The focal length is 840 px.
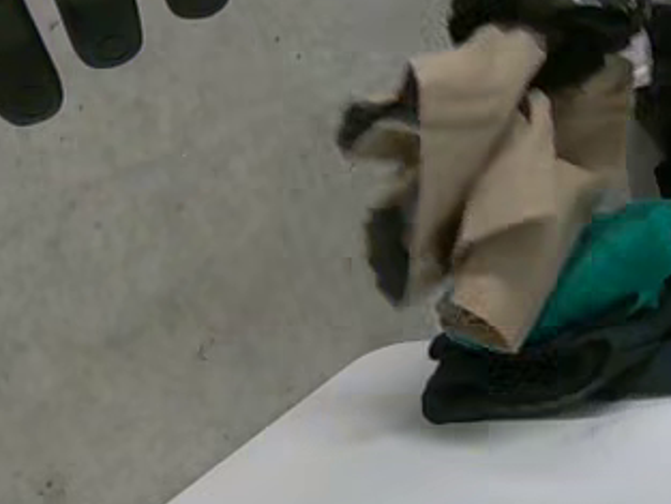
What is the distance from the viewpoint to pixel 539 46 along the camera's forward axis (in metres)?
0.580

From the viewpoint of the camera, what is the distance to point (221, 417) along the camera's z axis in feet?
2.789

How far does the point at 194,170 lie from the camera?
2.880 feet

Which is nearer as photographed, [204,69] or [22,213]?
[22,213]

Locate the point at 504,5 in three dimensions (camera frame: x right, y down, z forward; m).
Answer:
(0.115, -0.167, 0.577)

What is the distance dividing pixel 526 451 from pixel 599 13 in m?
0.309

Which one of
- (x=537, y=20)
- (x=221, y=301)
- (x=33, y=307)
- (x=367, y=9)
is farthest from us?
(x=367, y=9)

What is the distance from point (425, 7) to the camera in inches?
49.18

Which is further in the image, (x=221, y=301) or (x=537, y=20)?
(x=221, y=301)

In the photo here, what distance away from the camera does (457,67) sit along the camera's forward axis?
56.8 centimetres

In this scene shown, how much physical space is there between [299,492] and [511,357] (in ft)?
0.680

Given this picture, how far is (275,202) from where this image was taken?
957 millimetres

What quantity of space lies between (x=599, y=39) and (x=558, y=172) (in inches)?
3.65

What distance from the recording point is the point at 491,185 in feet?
1.887

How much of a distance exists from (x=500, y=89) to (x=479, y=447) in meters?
0.272

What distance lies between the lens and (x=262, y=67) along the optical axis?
3.211ft

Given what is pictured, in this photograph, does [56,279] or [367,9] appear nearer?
[56,279]

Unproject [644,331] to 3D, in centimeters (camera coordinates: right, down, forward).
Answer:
(22.6, 5.8, 60.9)

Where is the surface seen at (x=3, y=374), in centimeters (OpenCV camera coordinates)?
(-27.4, 10.1, 69.3)

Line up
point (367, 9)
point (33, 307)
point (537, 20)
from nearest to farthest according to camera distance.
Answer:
point (537, 20), point (33, 307), point (367, 9)

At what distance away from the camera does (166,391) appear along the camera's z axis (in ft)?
2.648

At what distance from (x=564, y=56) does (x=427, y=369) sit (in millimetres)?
391

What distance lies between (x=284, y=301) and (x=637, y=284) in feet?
1.409
